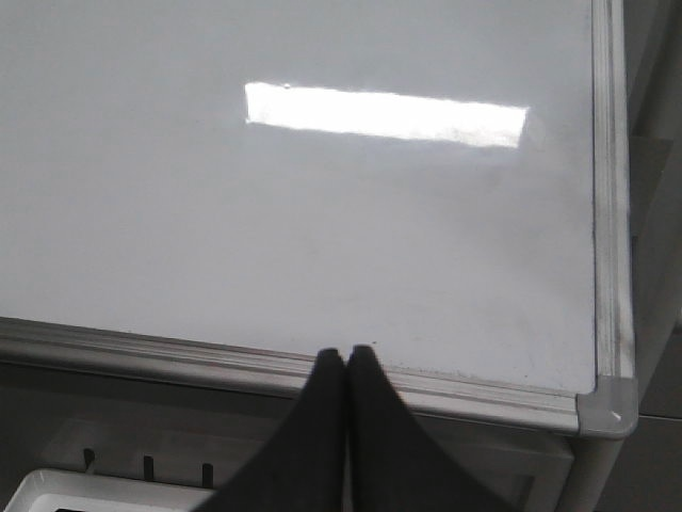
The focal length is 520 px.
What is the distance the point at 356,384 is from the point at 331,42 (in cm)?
27.4

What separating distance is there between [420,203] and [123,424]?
22.2 cm

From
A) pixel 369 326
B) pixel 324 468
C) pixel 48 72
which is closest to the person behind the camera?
pixel 324 468

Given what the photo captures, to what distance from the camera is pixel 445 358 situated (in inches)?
10.88

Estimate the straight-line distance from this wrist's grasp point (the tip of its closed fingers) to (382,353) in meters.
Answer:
0.162

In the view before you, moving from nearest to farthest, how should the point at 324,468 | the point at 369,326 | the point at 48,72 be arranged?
the point at 324,468, the point at 369,326, the point at 48,72

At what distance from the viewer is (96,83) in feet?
1.012

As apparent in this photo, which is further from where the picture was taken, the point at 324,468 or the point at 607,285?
the point at 607,285

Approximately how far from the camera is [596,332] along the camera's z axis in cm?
28.3

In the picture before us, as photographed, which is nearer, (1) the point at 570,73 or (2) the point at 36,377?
(2) the point at 36,377

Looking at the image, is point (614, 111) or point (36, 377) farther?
point (614, 111)

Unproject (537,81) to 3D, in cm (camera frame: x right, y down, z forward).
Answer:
(11.8, -10.0, 32.3)

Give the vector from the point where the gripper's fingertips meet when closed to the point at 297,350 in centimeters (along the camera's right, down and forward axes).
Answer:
(-2.6, 2.3, 15.6)

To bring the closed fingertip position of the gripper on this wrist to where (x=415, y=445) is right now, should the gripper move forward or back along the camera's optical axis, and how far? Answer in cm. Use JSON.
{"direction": "back", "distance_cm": 4.1}

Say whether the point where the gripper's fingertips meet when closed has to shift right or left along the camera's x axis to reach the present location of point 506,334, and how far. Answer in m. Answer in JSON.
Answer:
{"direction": "right", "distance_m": 0.086}

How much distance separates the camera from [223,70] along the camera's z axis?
0.315m

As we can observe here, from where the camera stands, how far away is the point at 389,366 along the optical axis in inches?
10.76

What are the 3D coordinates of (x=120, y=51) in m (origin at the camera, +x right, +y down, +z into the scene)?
(-0.134, -0.115, 0.315)

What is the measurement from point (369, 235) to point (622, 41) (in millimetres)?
209

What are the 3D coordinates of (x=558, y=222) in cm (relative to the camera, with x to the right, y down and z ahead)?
(12.2, -1.3, 30.0)

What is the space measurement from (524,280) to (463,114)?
10.5cm

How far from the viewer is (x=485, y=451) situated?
0.286m

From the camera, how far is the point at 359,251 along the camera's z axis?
0.290 metres

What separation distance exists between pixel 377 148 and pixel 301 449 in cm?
24.8

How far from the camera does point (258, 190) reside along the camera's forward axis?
29.7cm

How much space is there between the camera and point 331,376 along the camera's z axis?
0.100 metres

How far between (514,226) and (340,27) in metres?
0.162
